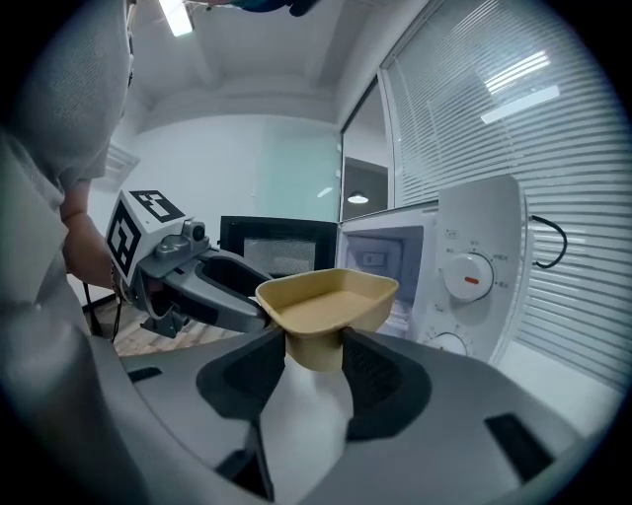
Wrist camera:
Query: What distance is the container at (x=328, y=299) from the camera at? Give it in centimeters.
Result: 16.8 cm
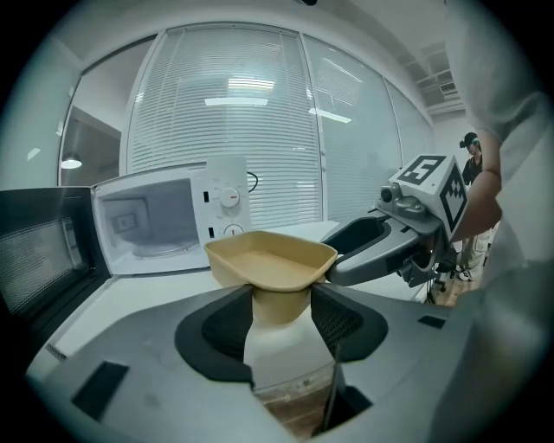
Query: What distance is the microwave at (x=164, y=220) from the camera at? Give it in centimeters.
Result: 44.5 cm
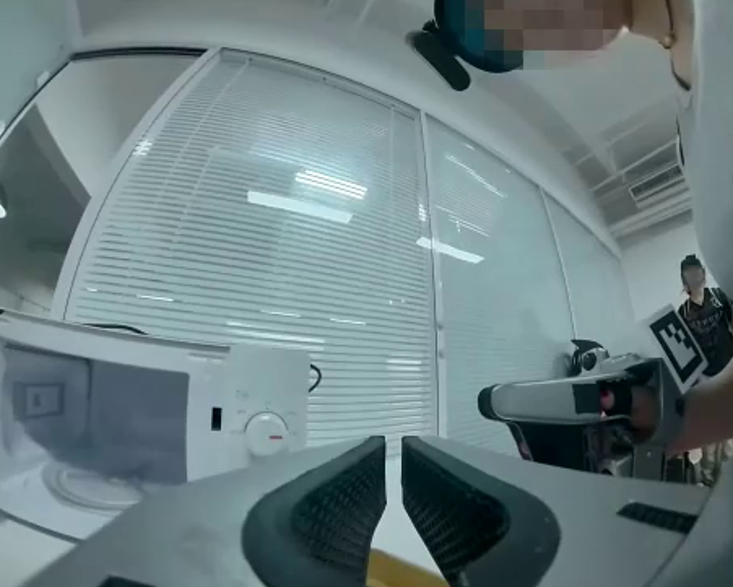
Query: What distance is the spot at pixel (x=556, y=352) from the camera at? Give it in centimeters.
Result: 103.8 cm
